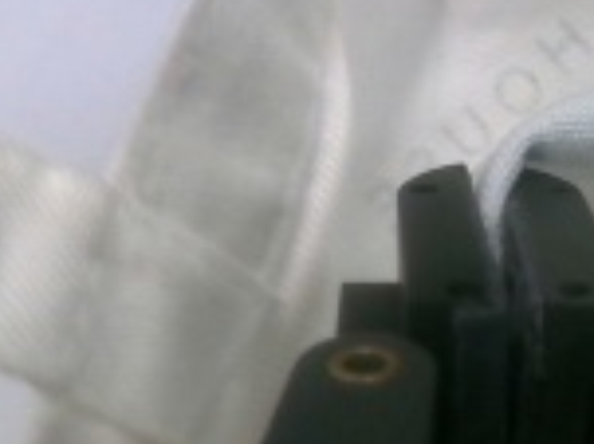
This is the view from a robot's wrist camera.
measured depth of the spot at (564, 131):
108 millimeters.
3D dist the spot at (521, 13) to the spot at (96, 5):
149 millimeters.
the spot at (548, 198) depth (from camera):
104 millimeters.
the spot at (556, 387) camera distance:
81 millimeters.
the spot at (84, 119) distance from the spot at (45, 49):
30 millimeters.
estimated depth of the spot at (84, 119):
254 millimeters.
